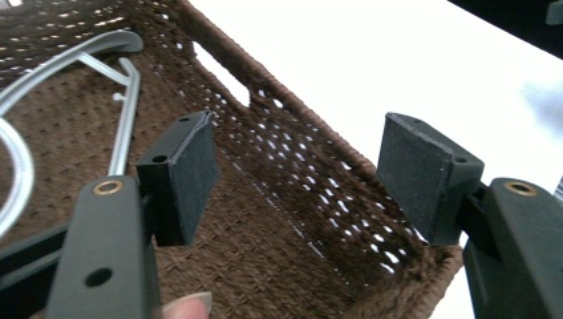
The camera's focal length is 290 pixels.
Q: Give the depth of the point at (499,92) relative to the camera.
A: Roughly 16.3 inches.
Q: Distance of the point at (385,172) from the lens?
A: Roughly 4.6 inches.
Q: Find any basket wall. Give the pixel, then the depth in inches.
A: (299,125), 6.9 inches
